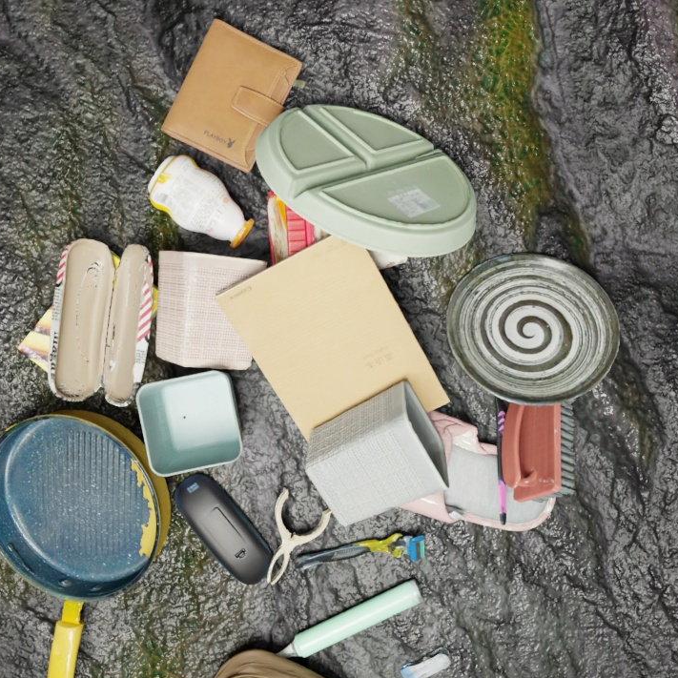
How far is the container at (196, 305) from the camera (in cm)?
88.3
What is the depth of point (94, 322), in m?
0.823
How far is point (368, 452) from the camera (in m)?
0.803
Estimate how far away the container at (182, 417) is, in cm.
88.1
